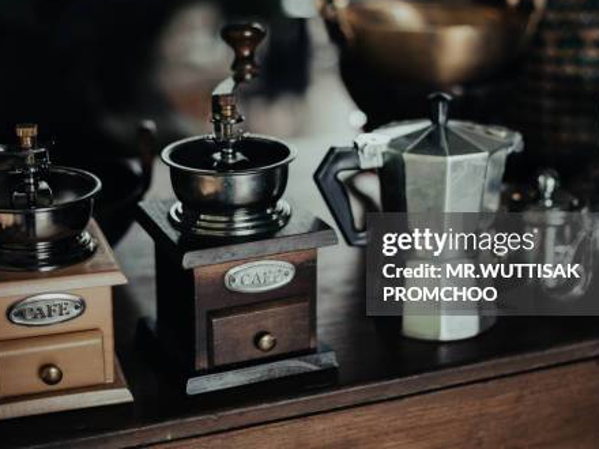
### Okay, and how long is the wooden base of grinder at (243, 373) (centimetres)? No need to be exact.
12 centimetres

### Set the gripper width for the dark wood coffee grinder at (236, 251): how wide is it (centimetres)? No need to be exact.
11 centimetres

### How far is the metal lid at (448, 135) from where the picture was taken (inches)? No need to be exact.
39 inches

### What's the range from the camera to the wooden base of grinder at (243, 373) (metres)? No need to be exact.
0.95 metres

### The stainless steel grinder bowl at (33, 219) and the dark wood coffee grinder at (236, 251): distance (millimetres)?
117 millimetres

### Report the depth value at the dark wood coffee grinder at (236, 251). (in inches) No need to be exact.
36 inches

